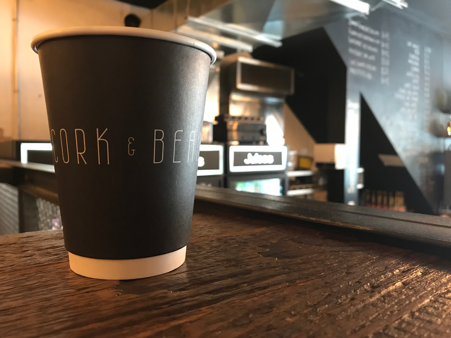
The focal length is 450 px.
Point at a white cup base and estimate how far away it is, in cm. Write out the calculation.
Pixel: (127, 266)
Opposite edges: (71, 269), (184, 261)
Size in the image = √((184 - 71)² + (269 - 261)²) = 113 px
Real size ≈ 5.6 cm
Distance from the camera = focal length × real size / size in the image = 450 × 5.6 / 113 = 22.3 cm
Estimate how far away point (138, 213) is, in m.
0.220
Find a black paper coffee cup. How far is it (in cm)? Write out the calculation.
Pixel: (123, 143)
Opposite edges: (120, 28), (129, 278)
Size in the image = √((129 - 120)² + (278 - 28)²) = 250 px
Real size ≈ 12.3 cm
Distance from the camera = focal length × real size / size in the image = 450 × 12.3 / 250 = 22.1 cm
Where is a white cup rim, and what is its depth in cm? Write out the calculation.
Pixel: (121, 32)
Opposite edges: (35, 35), (214, 50)
Size in the image = √((214 - 35)² + (50 - 35)²) = 180 px
Real size ≈ 8.6 cm
Distance from the camera = focal length × real size / size in the image = 450 × 8.6 / 180 = 21.5 cm
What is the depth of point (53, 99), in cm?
22.1
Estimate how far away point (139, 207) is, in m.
0.220
